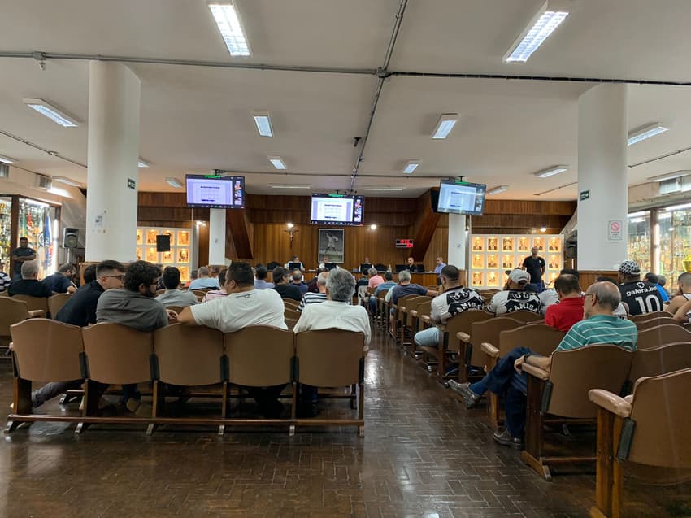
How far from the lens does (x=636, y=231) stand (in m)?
14.2

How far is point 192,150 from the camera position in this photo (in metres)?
10.5

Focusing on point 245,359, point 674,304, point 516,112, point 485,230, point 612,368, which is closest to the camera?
point 612,368

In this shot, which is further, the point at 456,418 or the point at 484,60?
the point at 484,60

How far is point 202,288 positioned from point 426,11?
484 cm

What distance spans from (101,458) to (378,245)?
642 inches

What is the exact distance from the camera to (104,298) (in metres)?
3.38

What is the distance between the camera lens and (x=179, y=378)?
329 cm

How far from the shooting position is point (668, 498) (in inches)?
96.4

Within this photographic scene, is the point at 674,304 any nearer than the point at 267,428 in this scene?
No

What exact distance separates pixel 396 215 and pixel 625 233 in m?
12.3

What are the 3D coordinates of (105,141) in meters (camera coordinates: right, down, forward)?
(-3.19, -1.57, 5.78)

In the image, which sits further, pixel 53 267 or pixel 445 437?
pixel 53 267

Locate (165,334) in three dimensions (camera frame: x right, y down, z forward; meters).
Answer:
(-1.35, 0.57, 3.26)

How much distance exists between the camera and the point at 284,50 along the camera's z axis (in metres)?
5.46

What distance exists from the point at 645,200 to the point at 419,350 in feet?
36.4

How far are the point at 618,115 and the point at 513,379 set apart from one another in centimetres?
522

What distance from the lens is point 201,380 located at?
3299 millimetres

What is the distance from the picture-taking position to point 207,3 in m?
4.21

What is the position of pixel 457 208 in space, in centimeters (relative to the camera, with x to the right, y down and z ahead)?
(278, -125, 1080)

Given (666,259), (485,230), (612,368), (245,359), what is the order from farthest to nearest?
(485,230), (666,259), (245,359), (612,368)

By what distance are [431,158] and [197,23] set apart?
24.2 ft

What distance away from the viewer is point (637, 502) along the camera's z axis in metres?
2.42
